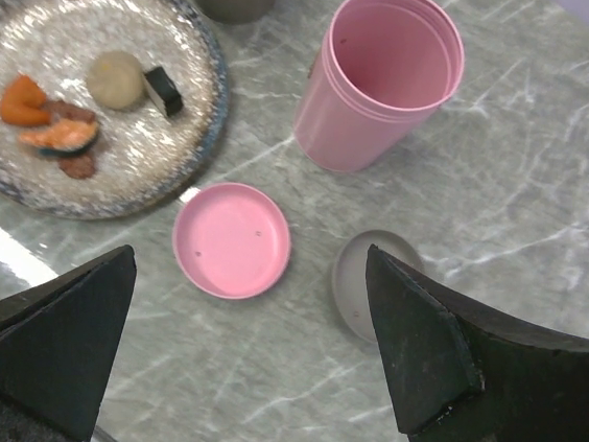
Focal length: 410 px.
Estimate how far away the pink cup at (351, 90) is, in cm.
37.4
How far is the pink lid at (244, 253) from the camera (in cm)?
38.9
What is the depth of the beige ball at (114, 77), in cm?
38.2
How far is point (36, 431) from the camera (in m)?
0.086
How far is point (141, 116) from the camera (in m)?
0.427
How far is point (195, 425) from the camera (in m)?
0.382
